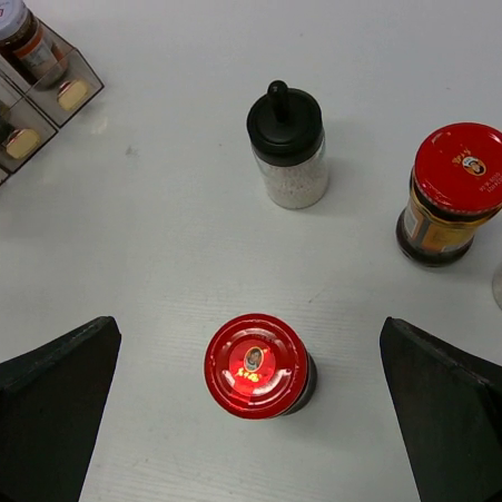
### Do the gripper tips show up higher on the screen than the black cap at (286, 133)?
No.

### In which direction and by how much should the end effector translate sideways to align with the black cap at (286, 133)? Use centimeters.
3.0 centimeters to the right.

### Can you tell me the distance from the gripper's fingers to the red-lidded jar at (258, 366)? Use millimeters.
130 millimeters.

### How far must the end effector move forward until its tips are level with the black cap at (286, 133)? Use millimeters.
224 millimeters.

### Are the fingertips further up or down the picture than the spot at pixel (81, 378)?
Up.

